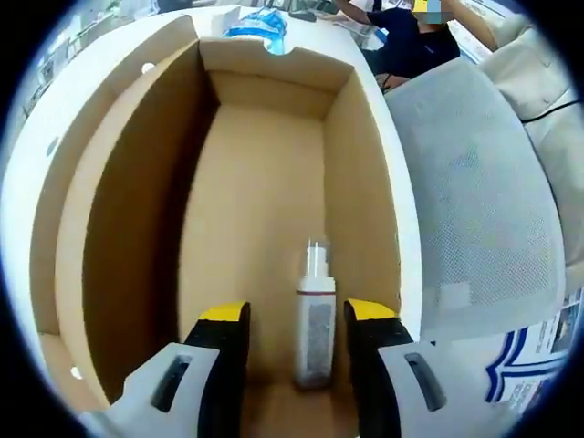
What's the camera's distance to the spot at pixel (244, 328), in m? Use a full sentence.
From the lens, the spot at pixel (244, 328) is about 0.08 m away.

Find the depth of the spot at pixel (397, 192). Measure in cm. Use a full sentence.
The spot at pixel (397, 192) appears at a camera distance of 23 cm.

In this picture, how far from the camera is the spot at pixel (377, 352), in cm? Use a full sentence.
From the lens, the spot at pixel (377, 352) is about 6 cm away.

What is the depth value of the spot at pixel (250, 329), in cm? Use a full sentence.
The z-distance from the camera to the spot at pixel (250, 329) is 13 cm.

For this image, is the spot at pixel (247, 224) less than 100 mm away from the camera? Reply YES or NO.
NO.

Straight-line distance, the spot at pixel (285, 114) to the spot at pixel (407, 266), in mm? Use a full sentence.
The estimated distance from the spot at pixel (407, 266) to the spot at pixel (285, 114) is 231 mm.

